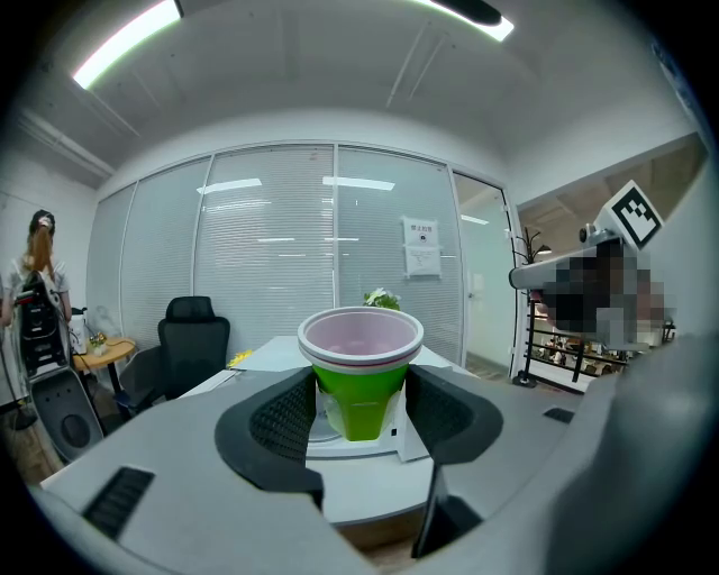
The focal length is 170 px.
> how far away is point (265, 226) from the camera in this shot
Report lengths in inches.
44.7 inches.
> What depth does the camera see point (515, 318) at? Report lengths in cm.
170.2 centimetres.
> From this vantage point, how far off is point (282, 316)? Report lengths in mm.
1144 millimetres.
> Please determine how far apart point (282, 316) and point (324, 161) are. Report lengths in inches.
51.2 inches.
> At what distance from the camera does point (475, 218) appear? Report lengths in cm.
161.9 centimetres.
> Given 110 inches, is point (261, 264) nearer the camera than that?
Yes.
